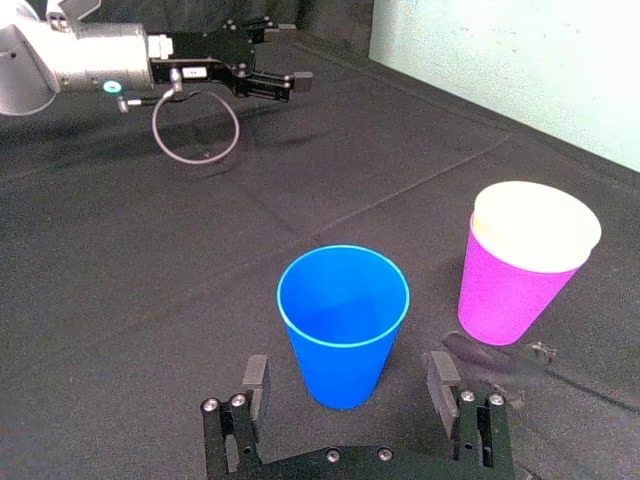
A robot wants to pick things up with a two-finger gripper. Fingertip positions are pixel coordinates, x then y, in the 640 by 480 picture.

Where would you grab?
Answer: [[449, 228], [596, 284]]

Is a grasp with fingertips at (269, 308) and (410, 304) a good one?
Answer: Yes

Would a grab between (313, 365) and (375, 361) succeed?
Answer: No

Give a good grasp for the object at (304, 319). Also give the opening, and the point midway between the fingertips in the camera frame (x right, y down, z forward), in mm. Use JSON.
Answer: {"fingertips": [[262, 321], [422, 328]], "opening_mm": 84, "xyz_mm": [9, 41, 208]}

